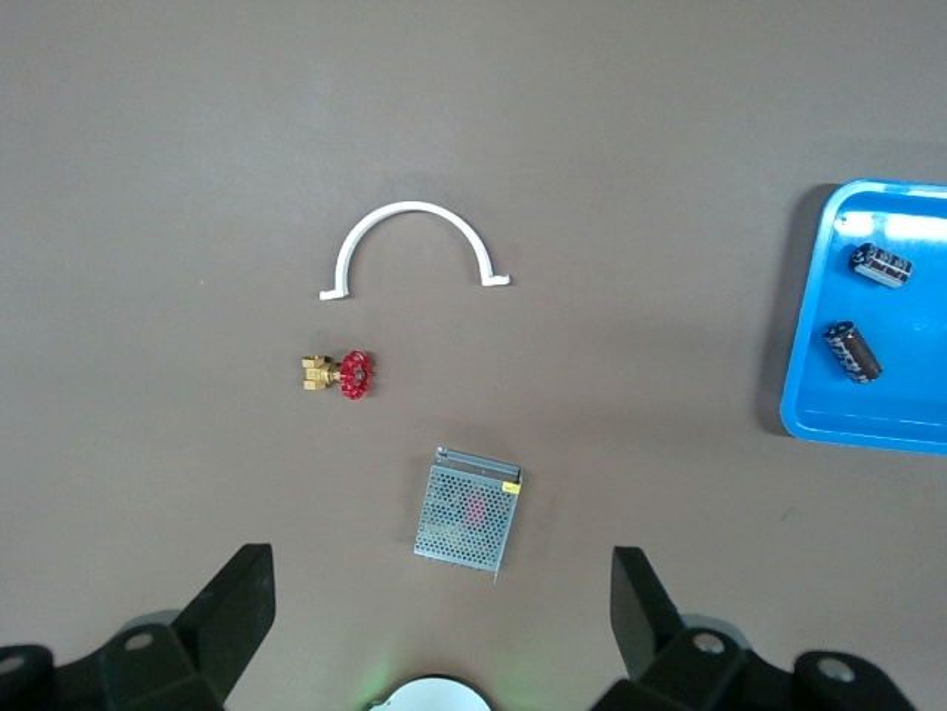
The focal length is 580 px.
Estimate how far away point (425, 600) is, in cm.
69.7
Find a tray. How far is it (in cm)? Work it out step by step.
Location: (895, 411)
Opposite edges: (862, 445), (887, 181)
Span in pixels = √((887 − 862)² + (445 − 181)²) = 265 px
True span ≈ 26.4 cm
Depth = focal length × true span / span in pixels = 580 × 26.4 / 265 = 57.8 cm
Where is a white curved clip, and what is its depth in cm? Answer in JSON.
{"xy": [491, 280], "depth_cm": 58.8}
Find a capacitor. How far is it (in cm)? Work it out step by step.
Location: (853, 354)
Opposite edges: (835, 325), (870, 380)
Span in pixels = √((870 − 835)² + (380 − 325)²) = 65 px
True span ≈ 6.6 cm
Depth = focal length × true span / span in pixels = 580 × 6.6 / 65 = 58.9 cm
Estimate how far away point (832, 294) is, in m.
0.59
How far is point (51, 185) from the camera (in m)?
0.62
